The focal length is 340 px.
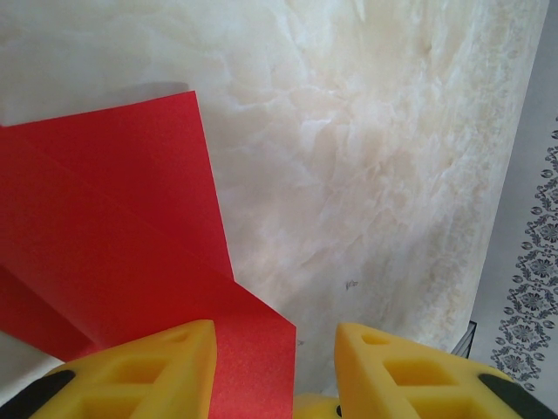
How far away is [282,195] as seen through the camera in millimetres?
143

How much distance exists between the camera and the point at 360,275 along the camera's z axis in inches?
8.53

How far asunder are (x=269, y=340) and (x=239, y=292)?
0.020m

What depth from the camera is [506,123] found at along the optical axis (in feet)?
1.447

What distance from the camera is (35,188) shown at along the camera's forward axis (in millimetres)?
73

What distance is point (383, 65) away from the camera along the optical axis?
7.06 inches

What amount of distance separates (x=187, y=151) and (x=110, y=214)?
0.101 ft

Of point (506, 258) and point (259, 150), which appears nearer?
point (259, 150)

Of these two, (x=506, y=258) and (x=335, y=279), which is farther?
(x=506, y=258)

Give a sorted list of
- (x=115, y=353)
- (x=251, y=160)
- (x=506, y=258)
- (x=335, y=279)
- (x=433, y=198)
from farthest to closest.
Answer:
(x=506, y=258), (x=433, y=198), (x=335, y=279), (x=251, y=160), (x=115, y=353)

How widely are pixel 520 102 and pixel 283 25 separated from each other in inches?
19.52

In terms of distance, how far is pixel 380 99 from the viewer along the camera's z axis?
18.5 cm

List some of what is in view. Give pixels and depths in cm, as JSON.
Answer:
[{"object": "red paper", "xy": [114, 227], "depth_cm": 8.2}]

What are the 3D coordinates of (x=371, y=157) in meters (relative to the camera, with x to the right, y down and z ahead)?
(0.056, -0.031, 0.193)

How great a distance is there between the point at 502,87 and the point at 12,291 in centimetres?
46.5

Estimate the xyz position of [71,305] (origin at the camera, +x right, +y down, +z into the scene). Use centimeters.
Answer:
(-5.0, 2.3, 8.4)

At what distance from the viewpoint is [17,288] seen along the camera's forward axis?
0.257ft

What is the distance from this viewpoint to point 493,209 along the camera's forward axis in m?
0.504
